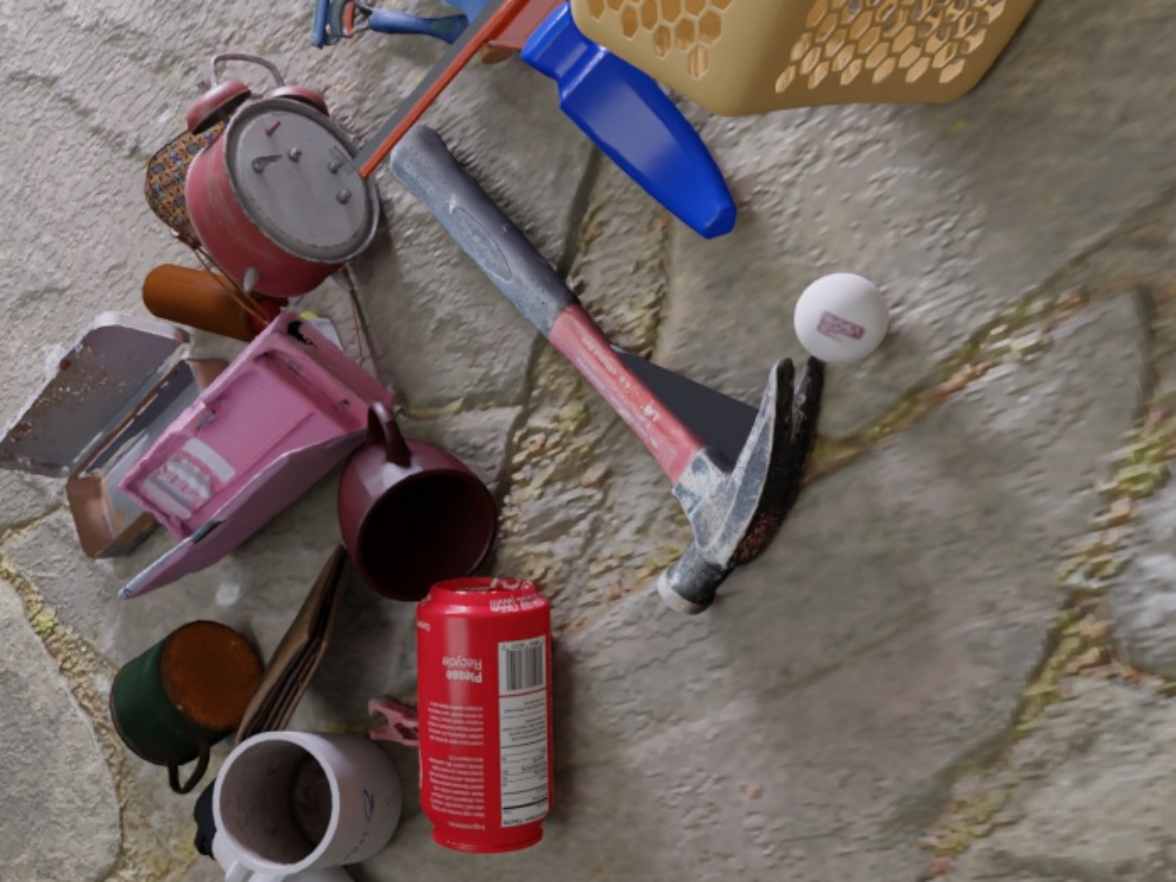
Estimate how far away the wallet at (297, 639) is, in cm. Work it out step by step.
Opposite edges: (346, 553), (238, 743)
Physical size: about 14.0 cm
Apparent size = sqrt((346 - 238)^2 + (743 - 553)^2) = 219 px
Focal length: about 1550 px
Distance from the camera = focal length * physical size / apparent size = 1550 * 14.0 / 219 = 99.1 cm
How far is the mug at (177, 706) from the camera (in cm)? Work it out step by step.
Opposite edges: (228, 626), (138, 757)
Physical size: about 11.1 cm
Apparent size = sqrt((228 - 138)^2 + (757 - 626)^2) = 159 px
Distance from the camera = focal length * physical size / apparent size = 1550 * 11.1 / 159 = 108.2 cm
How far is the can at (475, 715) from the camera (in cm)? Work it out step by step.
Opposite edges: (483, 577), (483, 852)
Physical size: about 15.3 cm
Apparent size = 852 - 577 = 275 px
Distance from the camera = focal length * physical size / apparent size = 1550 * 15.3 / 275 = 86.2 cm
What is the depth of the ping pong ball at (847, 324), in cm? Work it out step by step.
Opposite edges: (793, 319), (889, 319)
Physical size: about 4.3 cm
Apparent size = 889 - 793 = 96 px
Distance from the camera = focal length * physical size / apparent size = 1550 * 4.3 / 96 = 69.4 cm
